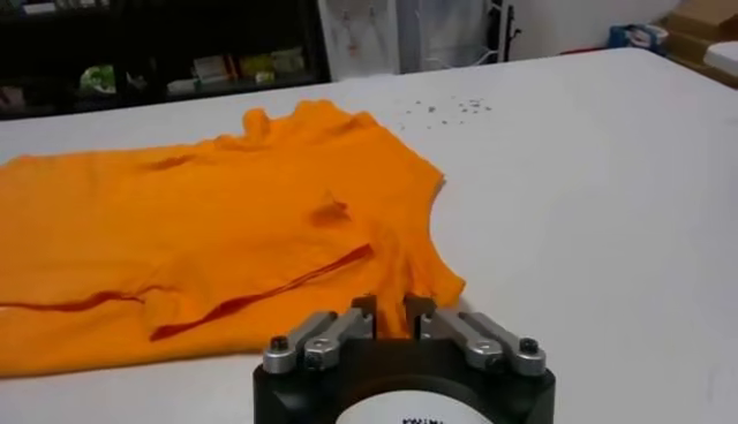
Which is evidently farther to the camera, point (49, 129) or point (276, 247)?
point (49, 129)

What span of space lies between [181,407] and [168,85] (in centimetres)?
189.6

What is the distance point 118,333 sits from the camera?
247mm

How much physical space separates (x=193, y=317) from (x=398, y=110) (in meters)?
0.349

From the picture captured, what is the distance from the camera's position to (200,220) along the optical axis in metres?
0.340

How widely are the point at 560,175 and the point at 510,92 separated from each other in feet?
0.654

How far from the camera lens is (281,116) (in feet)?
1.695

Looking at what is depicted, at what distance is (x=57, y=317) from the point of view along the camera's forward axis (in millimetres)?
263

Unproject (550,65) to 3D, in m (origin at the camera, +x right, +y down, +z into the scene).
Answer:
(0.261, -0.218, 0.551)

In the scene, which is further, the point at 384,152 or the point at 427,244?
the point at 384,152

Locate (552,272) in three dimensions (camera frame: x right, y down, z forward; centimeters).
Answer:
(11.9, 3.9, 25.0)

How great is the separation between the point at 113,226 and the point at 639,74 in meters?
0.634

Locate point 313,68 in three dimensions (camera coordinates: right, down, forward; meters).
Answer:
(-0.262, -0.631, 1.642)

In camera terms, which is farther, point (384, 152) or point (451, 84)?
point (451, 84)

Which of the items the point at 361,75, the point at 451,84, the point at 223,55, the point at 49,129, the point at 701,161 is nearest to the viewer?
the point at 701,161

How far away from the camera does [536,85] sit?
497mm

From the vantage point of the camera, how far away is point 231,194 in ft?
1.214

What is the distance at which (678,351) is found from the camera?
0.198 m

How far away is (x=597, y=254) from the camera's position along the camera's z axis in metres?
0.258

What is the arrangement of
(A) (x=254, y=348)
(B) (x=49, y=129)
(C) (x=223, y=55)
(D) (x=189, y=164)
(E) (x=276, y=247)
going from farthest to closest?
(C) (x=223, y=55)
(B) (x=49, y=129)
(D) (x=189, y=164)
(E) (x=276, y=247)
(A) (x=254, y=348)

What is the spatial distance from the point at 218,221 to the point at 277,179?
0.075 m

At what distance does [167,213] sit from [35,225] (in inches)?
5.45

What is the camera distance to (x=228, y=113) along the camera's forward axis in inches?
21.67
